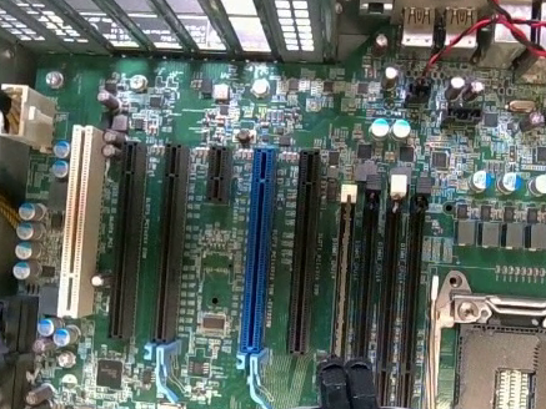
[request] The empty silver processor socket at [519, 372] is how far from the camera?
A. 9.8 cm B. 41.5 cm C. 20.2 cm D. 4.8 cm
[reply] C
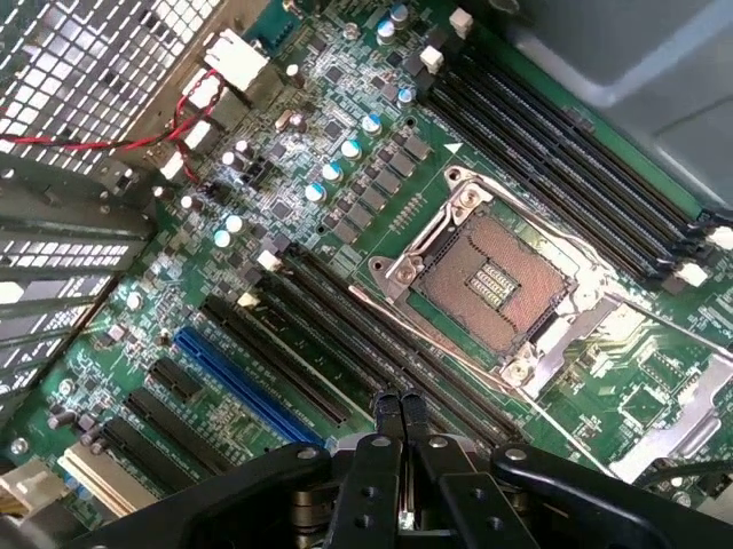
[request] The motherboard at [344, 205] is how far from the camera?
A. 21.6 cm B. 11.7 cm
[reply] A
